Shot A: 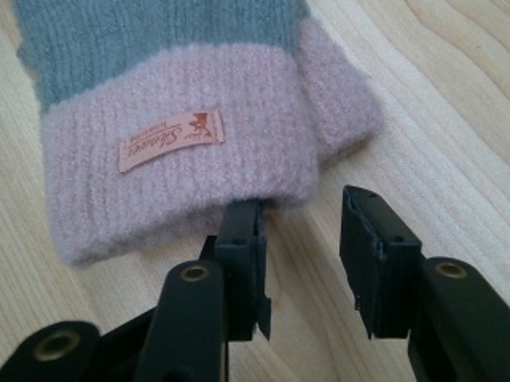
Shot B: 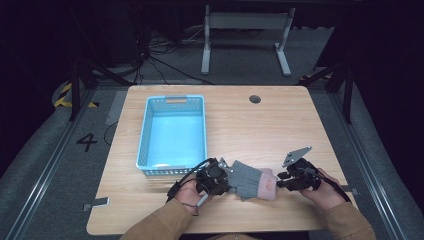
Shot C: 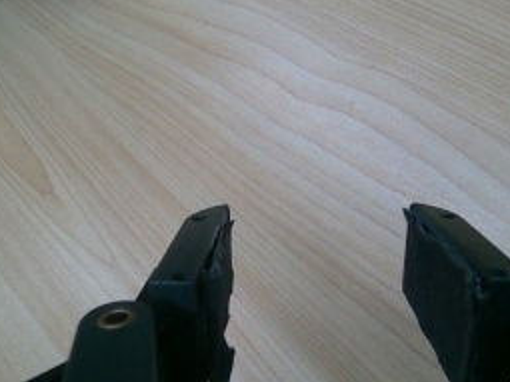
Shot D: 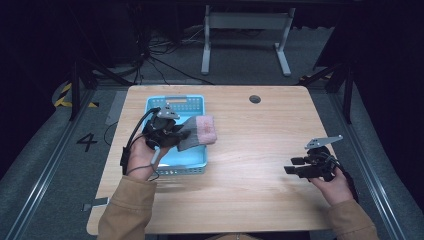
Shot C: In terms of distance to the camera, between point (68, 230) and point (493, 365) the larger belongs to point (68, 230).
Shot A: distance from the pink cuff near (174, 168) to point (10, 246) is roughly 3.1 in
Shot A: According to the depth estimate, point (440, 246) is 4.7 in from the camera.
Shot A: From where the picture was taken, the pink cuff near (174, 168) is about 4.0 in away.
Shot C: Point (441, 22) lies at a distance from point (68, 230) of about 7.5 in.
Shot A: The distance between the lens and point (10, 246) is 5.2 in.
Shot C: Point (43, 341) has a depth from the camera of 7.0 in.
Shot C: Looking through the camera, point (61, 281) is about 7.4 in away.
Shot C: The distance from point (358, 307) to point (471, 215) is 2.1 in.
